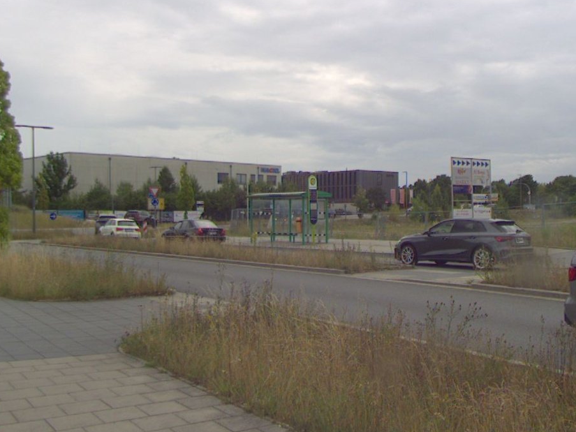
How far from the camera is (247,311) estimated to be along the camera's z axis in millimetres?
9190

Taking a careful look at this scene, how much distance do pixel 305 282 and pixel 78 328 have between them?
587cm

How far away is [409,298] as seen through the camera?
36.5 ft

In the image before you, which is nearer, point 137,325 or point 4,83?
point 137,325

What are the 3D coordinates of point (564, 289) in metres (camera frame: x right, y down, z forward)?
(3.21, 0.82, 7.14)

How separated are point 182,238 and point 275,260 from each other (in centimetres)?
709

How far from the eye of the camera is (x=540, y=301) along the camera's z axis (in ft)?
24.4

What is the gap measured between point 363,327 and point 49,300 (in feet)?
21.1

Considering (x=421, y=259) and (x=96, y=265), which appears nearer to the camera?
(x=96, y=265)

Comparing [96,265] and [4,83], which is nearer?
[96,265]

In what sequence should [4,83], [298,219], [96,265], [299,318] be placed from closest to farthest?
1. [299,318]
2. [96,265]
3. [4,83]
4. [298,219]

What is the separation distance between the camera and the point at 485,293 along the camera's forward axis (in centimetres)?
1128

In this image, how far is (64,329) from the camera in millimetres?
8697

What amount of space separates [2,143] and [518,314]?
15.4 metres

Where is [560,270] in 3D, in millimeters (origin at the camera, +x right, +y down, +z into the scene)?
(3153, 604, 7118)

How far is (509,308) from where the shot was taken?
9.73m

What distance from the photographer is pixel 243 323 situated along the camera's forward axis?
25.4 feet

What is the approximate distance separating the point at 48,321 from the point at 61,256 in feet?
27.5

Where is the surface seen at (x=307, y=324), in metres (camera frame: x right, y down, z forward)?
(0.27, 1.40, 8.41)

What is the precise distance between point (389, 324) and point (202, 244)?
15.8 meters

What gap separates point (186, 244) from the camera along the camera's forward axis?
2342cm

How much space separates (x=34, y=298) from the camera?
38.1 ft

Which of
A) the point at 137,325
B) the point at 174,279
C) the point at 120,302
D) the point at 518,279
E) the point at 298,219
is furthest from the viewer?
the point at 298,219
